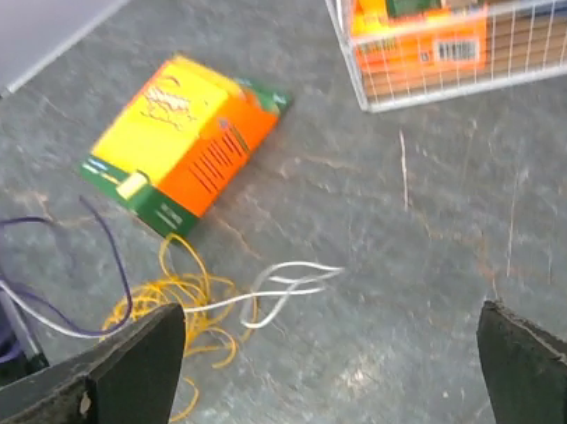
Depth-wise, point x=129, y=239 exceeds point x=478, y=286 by 0.11m.
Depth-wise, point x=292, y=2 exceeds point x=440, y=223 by 0.15m.
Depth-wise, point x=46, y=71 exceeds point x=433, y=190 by 0.20m.
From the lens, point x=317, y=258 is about 0.41m away.
